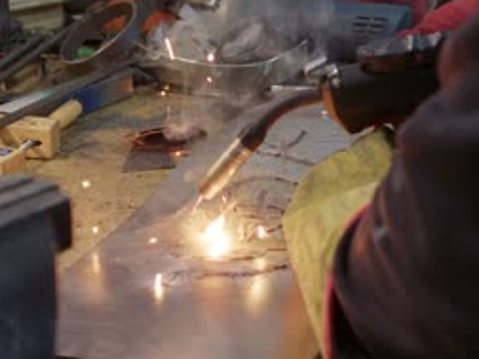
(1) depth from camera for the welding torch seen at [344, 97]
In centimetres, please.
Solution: 110.8 cm.
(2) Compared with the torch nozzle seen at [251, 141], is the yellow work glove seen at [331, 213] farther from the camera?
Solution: Nope.
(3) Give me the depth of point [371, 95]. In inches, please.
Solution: 43.6 in.
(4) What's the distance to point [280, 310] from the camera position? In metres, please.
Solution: 1.040 m.
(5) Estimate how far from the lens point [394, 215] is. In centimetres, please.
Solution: 86.1 cm.
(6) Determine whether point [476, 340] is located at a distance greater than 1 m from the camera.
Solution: Nope.
